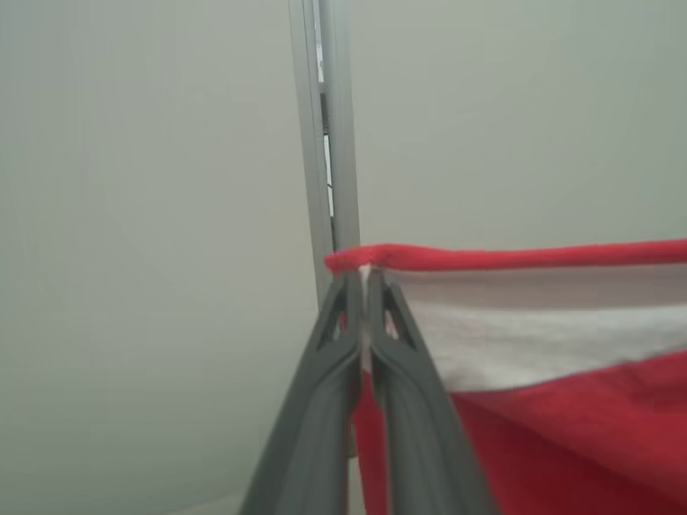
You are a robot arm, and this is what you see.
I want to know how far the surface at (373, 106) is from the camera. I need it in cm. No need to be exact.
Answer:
It's 61 cm away.
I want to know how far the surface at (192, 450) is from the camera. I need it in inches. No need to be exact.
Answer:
It's about 26 in away.
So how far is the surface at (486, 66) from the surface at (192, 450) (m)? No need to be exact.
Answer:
Looks like 0.72 m.
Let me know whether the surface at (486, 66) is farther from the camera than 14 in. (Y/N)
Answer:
Y
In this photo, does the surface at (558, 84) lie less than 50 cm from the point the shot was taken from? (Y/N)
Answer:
N
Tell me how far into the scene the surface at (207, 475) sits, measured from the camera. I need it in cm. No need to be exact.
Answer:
66 cm from the camera.
